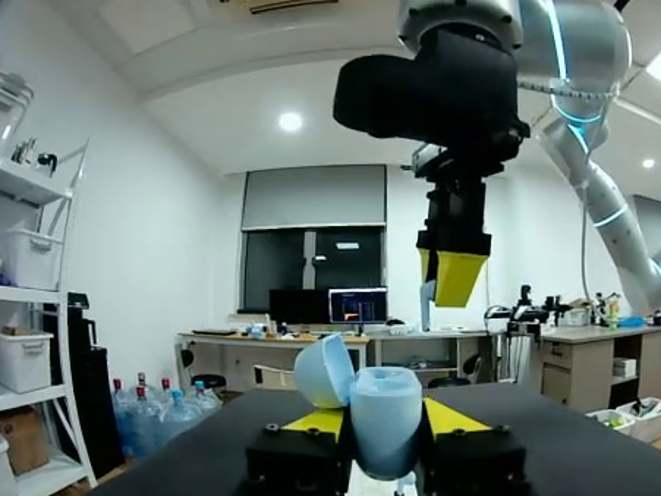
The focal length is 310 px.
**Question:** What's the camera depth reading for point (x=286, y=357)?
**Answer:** It's 2.80 metres away.

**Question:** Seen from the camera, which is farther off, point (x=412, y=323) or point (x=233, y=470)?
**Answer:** Point (x=412, y=323) is deeper.

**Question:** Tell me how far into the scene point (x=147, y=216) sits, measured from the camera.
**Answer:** It's about 2.19 metres away.

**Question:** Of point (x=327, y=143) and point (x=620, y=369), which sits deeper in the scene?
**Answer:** Point (x=327, y=143) is the farther one.

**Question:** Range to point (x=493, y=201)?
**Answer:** The camera is 2.97 metres from point (x=493, y=201).

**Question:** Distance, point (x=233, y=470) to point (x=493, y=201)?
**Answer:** Around 3.35 metres, point to point.

